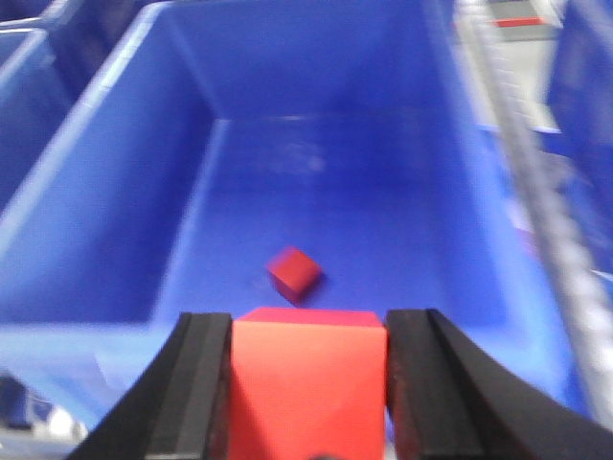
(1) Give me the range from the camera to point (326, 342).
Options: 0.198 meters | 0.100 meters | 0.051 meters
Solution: 0.100 meters
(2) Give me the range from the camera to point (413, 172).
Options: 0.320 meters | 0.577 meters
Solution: 0.577 meters
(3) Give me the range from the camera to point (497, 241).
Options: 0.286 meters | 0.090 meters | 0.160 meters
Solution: 0.286 meters
